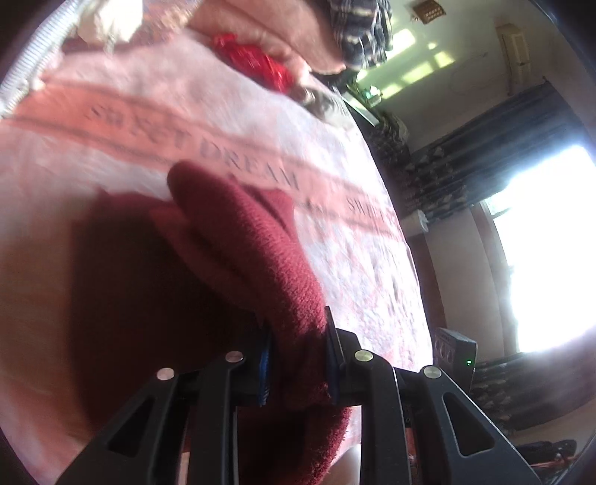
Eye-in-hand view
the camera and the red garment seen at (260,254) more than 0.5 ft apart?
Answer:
no
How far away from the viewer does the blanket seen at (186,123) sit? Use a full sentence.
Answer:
The blanket seen at (186,123) lies at roughly 0.9 ft from the camera.
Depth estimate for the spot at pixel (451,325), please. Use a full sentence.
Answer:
From the viewpoint of this photo, the spot at pixel (451,325) is 5.7 ft away.
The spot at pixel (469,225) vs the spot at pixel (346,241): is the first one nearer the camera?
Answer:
no
